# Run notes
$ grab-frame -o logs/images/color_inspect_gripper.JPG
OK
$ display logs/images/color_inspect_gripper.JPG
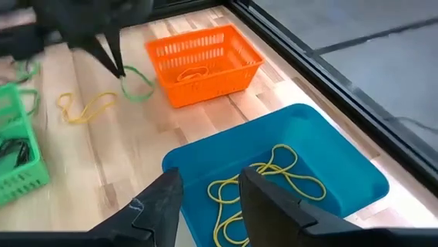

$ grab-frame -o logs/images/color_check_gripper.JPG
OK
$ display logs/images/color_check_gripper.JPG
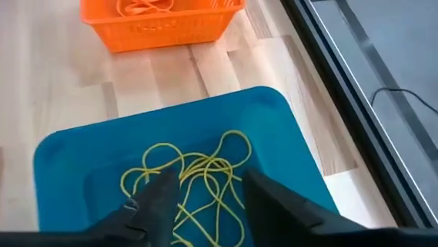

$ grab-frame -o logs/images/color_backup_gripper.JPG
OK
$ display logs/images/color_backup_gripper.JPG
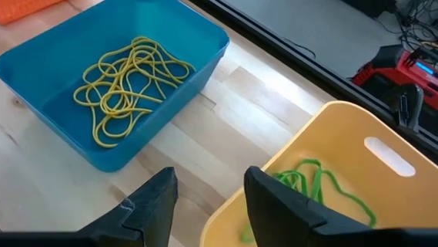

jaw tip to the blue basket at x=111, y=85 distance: 8.2 inches
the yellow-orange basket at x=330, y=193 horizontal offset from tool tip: 5.4 inches right
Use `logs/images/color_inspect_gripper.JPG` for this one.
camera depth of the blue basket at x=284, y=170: 11.9 inches
